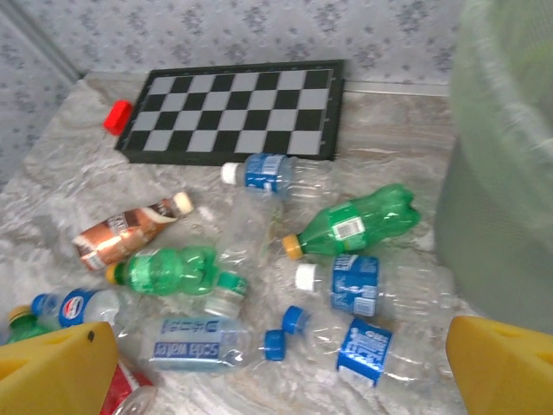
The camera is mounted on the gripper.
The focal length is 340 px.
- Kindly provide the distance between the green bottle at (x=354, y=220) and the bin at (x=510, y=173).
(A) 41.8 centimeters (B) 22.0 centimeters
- (B) 22.0 centimeters
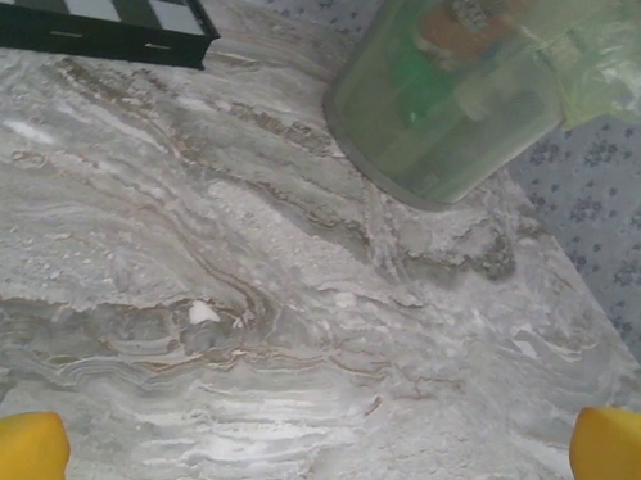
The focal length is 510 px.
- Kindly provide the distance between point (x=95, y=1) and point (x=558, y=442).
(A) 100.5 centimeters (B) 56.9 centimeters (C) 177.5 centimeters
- (B) 56.9 centimeters
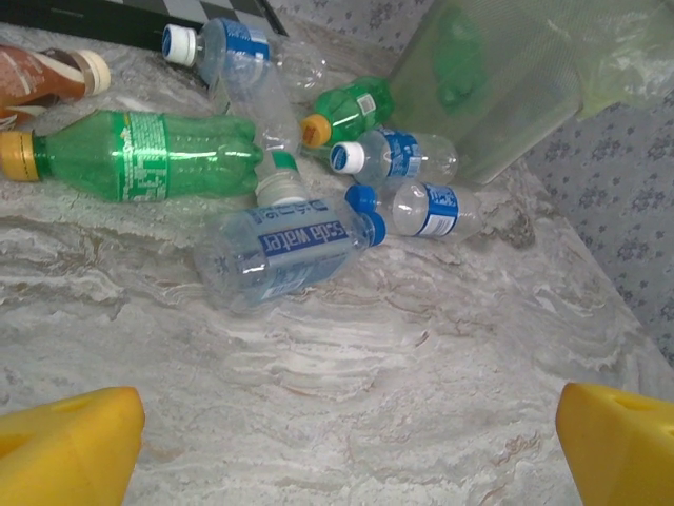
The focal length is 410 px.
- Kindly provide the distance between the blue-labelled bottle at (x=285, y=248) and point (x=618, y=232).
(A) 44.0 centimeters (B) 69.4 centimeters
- (B) 69.4 centimeters
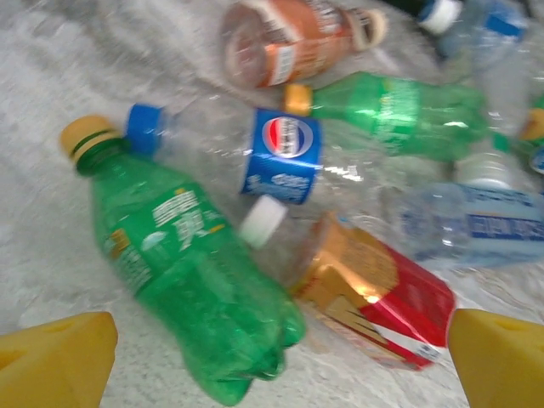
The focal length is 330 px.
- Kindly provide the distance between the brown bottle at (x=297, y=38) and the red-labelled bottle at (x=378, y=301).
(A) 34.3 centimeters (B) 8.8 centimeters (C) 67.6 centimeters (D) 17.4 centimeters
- (D) 17.4 centimeters
